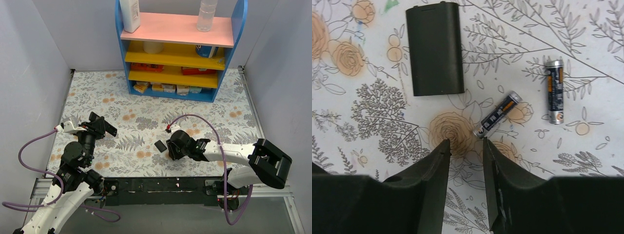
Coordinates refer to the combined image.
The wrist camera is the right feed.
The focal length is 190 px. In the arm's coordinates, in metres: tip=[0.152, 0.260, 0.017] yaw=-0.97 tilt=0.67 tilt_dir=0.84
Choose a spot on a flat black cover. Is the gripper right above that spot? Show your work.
Flat black cover: at (434, 47)
Going straight down, the gripper lands at: (468, 141)
Offset right in the picture ≈ -0.023 m
Offset up in the picture ≈ 0.071 m
Picture right, in the arm's axes = (cos(yaw), sin(yaw)) = (cos(-0.97), sin(-0.97)) = (0.565, -0.825)
Picture up, in the arm's axes = (-sin(yaw), cos(yaw)) = (0.825, 0.565)
Move = offset right × picture right + offset up × picture up = -0.023 × (0.565, -0.825) + 0.071 × (0.825, 0.565) = (0.046, 0.059) m
Target = tip + move = (0.152, 0.260) + (0.046, 0.059) = (0.198, 0.319) m
Length of the move = √(0.046² + 0.059²) = 0.075 m
Lined up (within 0.02 m)? 0.075 ≥ 0.02, so no
